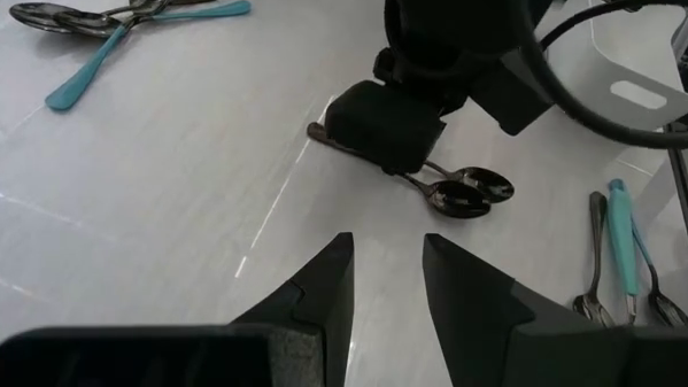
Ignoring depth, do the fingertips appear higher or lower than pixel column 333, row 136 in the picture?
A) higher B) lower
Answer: B
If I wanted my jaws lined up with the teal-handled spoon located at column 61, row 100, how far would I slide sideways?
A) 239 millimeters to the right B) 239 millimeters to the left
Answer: B
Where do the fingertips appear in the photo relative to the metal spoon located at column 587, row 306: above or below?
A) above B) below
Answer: A
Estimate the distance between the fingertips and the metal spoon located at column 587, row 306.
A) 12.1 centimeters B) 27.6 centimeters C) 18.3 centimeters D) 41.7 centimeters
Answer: B
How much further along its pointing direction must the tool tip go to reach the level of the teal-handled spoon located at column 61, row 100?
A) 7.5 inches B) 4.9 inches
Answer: A
